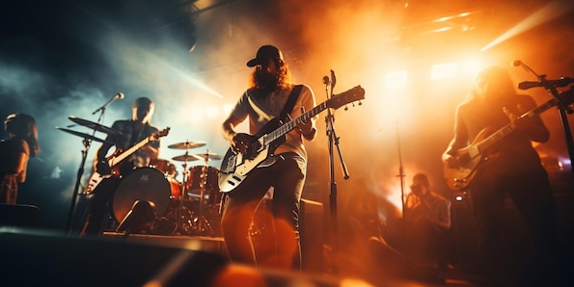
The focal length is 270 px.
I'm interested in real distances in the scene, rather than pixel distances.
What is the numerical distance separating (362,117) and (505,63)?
4018mm

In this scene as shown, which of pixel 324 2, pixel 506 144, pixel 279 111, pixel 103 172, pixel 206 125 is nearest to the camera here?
pixel 279 111

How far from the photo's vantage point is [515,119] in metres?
3.35

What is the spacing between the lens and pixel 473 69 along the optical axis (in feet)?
26.3

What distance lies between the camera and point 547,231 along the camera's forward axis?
282 centimetres

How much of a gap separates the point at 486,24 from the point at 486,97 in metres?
4.55

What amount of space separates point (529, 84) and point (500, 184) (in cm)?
114

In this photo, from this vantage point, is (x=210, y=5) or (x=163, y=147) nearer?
(x=210, y=5)

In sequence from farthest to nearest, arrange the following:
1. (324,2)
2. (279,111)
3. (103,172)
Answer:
1. (324,2)
2. (103,172)
3. (279,111)

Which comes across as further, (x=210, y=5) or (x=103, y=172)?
(x=210, y=5)

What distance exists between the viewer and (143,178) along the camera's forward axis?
15.8ft

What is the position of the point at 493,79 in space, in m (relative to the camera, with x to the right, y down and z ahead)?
(2.78, -0.86, 3.74)

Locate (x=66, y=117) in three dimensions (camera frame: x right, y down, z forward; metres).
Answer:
(-6.98, -0.81, 8.59)

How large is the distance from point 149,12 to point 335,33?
17.1 feet

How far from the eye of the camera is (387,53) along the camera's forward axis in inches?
320

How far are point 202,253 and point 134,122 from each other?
18.8 feet

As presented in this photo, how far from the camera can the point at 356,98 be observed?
277 centimetres

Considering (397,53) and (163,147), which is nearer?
(397,53)

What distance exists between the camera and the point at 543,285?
120 inches

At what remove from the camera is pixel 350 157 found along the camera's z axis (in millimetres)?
9137

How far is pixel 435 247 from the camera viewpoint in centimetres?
583

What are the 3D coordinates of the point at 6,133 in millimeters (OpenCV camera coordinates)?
(-7939, -285, 7671)

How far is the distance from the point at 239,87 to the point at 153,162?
200 inches
